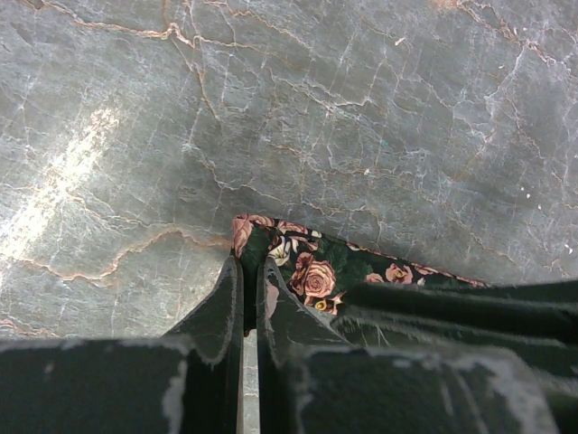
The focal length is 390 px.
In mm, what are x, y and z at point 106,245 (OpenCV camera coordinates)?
(-89, 14, 182)

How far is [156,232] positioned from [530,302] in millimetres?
159

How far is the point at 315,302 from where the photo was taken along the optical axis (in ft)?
0.70

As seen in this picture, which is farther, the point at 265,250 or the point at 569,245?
the point at 569,245

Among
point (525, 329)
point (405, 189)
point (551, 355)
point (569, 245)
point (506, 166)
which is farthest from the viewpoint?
point (569, 245)

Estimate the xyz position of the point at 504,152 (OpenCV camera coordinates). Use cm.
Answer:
(13.4, -4.0, 25.5)

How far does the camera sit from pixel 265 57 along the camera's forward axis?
19.3cm

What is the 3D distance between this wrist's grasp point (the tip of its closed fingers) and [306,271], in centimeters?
6.3

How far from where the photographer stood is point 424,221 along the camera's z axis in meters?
0.24

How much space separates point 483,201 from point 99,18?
0.780ft

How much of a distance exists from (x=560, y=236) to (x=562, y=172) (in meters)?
0.04

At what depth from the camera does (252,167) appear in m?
0.20

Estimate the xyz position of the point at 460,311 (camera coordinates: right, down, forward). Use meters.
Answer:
(0.063, 0.035, 0.149)

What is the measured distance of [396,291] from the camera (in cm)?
15.9

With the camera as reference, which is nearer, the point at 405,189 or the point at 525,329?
the point at 525,329

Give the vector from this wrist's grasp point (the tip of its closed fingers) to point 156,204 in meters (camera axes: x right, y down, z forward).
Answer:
(-0.051, -0.025, 0.039)

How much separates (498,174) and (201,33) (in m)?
0.20

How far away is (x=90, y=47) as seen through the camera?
0.544ft

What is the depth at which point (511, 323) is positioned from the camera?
14.4cm

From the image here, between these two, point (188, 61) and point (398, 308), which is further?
point (188, 61)

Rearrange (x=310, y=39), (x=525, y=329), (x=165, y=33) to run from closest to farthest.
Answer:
1. (x=525, y=329)
2. (x=165, y=33)
3. (x=310, y=39)

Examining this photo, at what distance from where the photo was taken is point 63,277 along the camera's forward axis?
0.585 feet

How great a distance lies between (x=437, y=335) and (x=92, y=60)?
7.08 inches

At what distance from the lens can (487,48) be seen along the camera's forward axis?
0.24m

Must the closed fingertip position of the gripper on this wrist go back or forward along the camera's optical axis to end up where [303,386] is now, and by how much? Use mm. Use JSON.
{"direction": "back", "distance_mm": 115}

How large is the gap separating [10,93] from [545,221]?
0.32m

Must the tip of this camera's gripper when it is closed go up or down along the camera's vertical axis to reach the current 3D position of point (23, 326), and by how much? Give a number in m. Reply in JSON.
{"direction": "down", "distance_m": 0.034}
